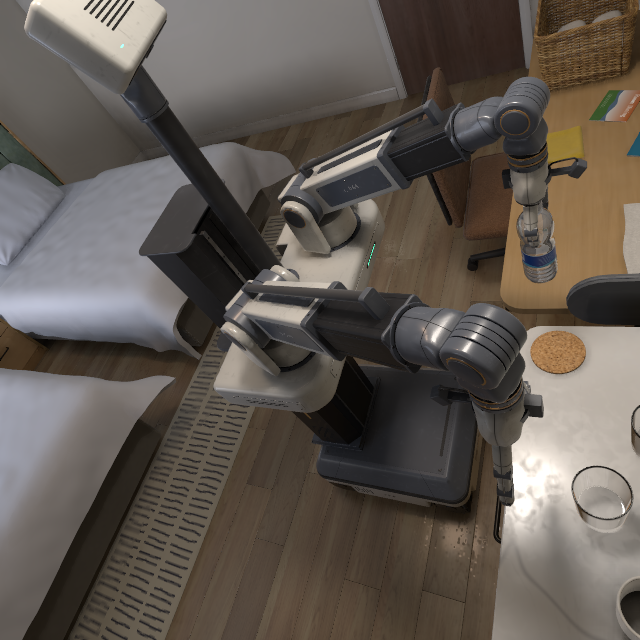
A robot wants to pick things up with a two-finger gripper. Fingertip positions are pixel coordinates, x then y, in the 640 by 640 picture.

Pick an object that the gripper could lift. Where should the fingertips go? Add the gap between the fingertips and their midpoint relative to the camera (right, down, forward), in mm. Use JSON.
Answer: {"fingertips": [[569, 502], [634, 516]], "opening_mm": 90, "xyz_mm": [457, 307, 770]}

